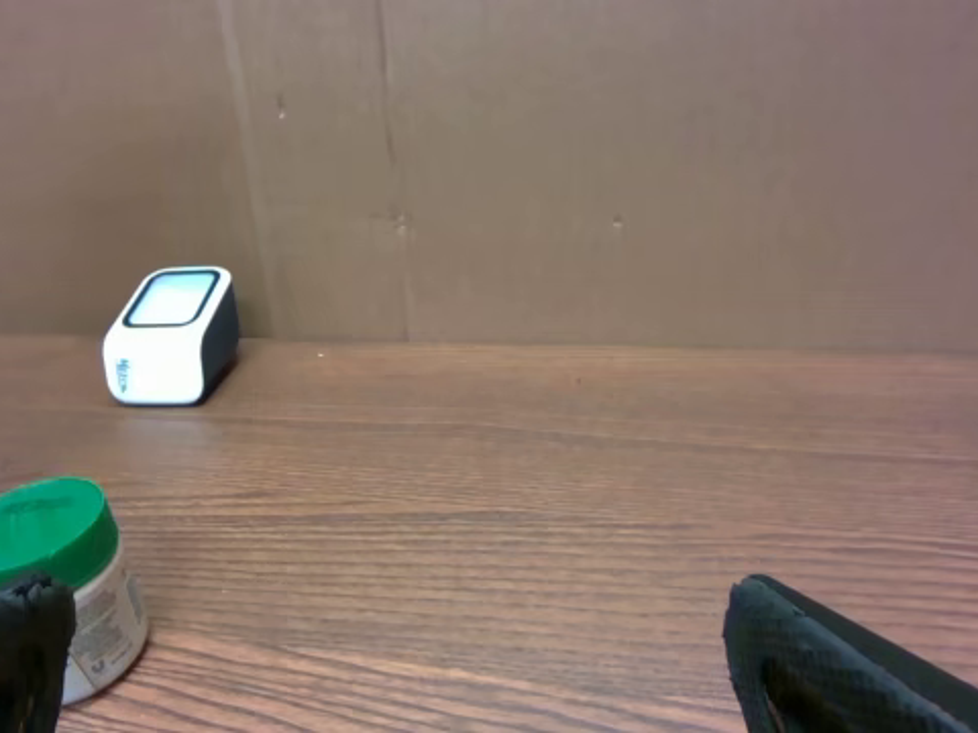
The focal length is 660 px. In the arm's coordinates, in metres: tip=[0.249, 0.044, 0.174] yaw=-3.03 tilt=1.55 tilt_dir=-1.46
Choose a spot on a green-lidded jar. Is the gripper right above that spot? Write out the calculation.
Green-lidded jar: pixel (39, 530)
Spot straight below the gripper: below the image
Offset right in the image ≈ -0.170 m
Offset up in the image ≈ 0.155 m
Image right, in the arm's axes = (cos(yaw), sin(yaw)) = (cos(-3.03), sin(-3.03)) = (-0.994, -0.111)
Image up, in the arm's axes = (-sin(yaw), cos(yaw)) = (0.111, -0.994)
Move = offset right * image right + offset up * image up = -0.170 * (-0.994, -0.111) + 0.155 * (0.111, -0.994) = (0.186, -0.135) m
New position = tip + move = (0.249, 0.044) + (0.186, -0.135) = (0.435, -0.091) m
Length of the move = sqrt(0.186^2 + (-0.135)^2) = 0.230 m
Lined up (within 0.02 m)? 0.230 >= 0.02, so no
